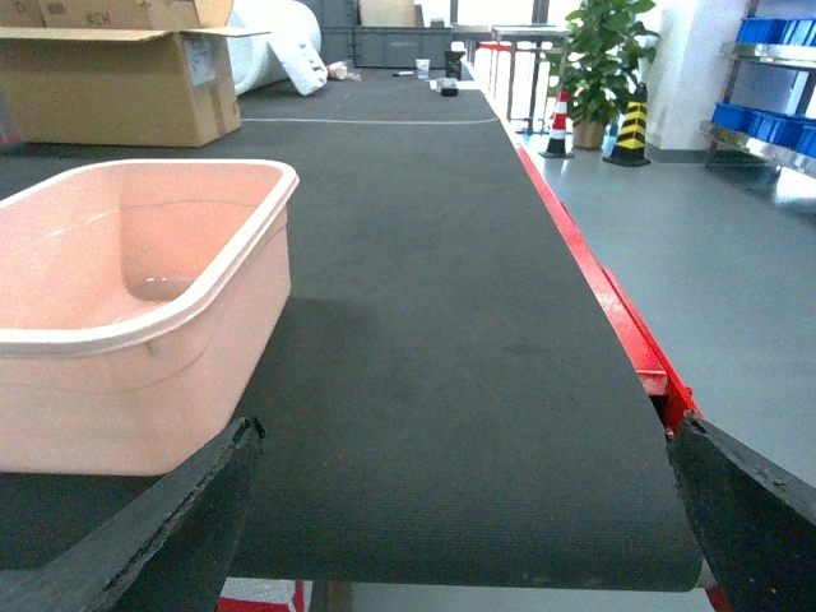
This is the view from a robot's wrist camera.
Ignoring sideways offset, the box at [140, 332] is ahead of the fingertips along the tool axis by 0.15 m.
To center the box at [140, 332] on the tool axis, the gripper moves 0.15 m left and 0.07 m down.
